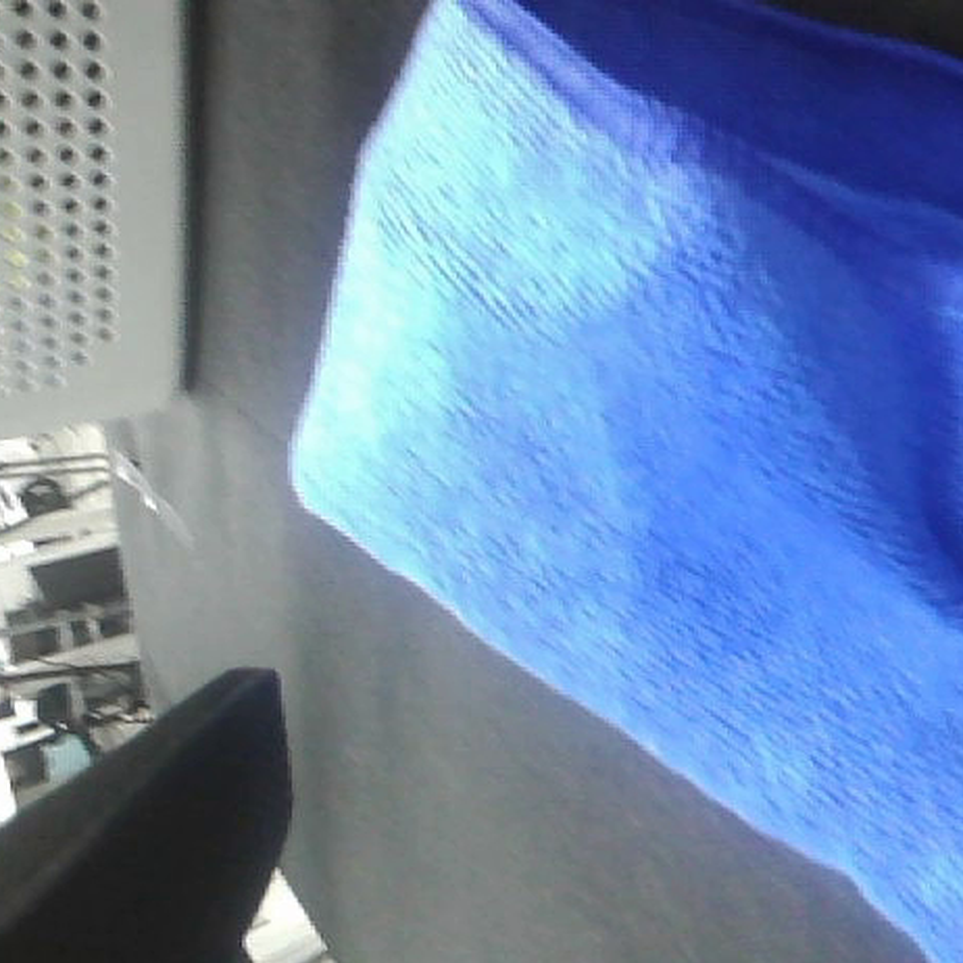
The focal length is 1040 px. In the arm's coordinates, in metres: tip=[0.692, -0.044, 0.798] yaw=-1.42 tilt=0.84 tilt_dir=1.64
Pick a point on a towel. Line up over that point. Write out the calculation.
Towel: at (926, 386)
Spot straight below the gripper: (911, 598)
Gap right in the picture ≈ 0.010 m
Gap up in the picture ≈ 0.037 m
Picture right, in the arm's axes = (cos(yaw), sin(yaw)) = (cos(-1.42), sin(-1.42)) = (0.150, -0.989)
Picture up, in the arm's axes = (-sin(yaw), cos(yaw)) = (0.989, 0.150)
Move = gap right · picture right + gap up · picture up = 0.010 · (0.150, -0.989) + 0.037 · (0.989, 0.150) = (0.038, -0.004) m
New position = tip + move = (0.692, -0.044) + (0.038, -0.004) = (0.730, -0.048) m
Distance to move = √(0.038² + (-0.004)²) = 0.038 m
Already lined up (within 0.02 m)? 0.038 ≥ 0.02, so no
